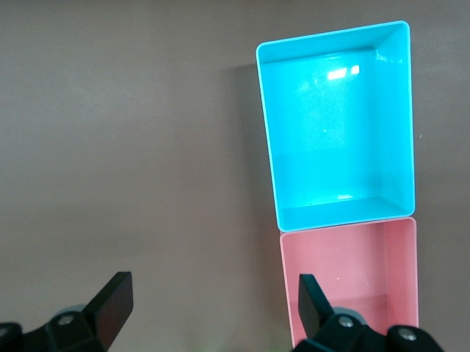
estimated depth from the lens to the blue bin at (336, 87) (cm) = 54
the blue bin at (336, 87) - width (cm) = 25
